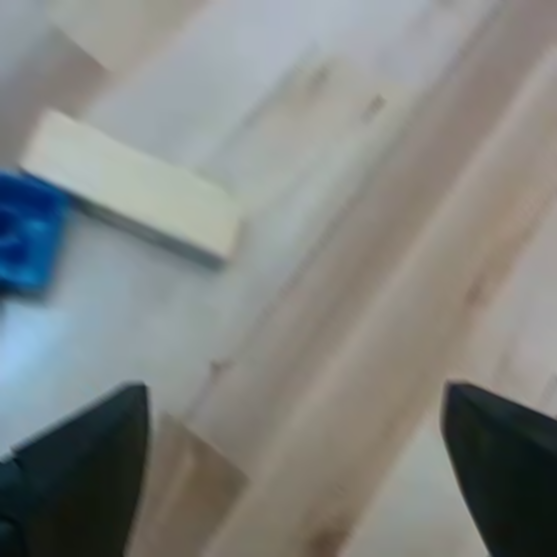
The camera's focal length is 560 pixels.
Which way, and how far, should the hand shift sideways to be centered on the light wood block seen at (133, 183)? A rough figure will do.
It comes to 49 mm left.
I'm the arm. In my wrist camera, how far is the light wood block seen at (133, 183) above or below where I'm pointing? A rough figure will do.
It's 33 mm up.
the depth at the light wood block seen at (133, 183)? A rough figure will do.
It's 191 mm away.
